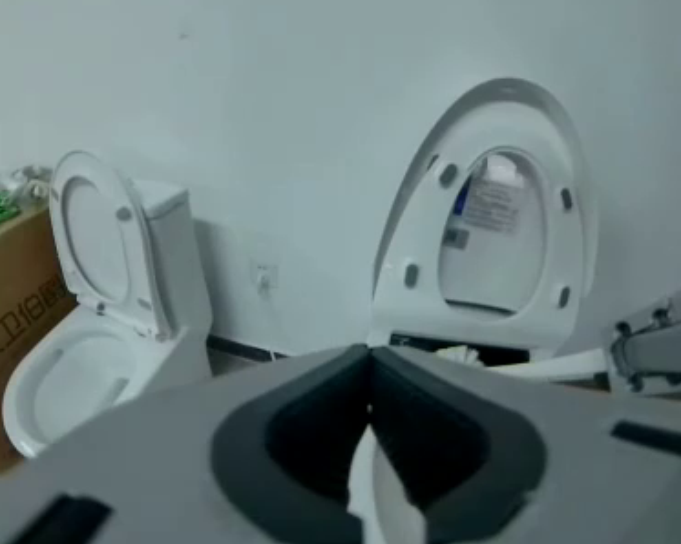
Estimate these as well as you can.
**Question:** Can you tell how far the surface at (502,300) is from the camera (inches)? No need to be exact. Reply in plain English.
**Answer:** In camera coordinates, the surface at (502,300) has a depth of 21 inches.

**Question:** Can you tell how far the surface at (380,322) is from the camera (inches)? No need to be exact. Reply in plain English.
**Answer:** In camera coordinates, the surface at (380,322) has a depth of 20 inches.

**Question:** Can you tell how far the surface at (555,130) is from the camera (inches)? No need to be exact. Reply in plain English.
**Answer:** In camera coordinates, the surface at (555,130) has a depth of 15 inches.

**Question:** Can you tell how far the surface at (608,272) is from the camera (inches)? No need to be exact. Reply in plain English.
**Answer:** In camera coordinates, the surface at (608,272) has a depth of 23 inches.

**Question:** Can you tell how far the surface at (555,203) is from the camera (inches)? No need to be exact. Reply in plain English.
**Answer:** In camera coordinates, the surface at (555,203) has a depth of 15 inches.

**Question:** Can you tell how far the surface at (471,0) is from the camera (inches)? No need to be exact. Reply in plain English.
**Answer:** In camera coordinates, the surface at (471,0) has a depth of 12 inches.

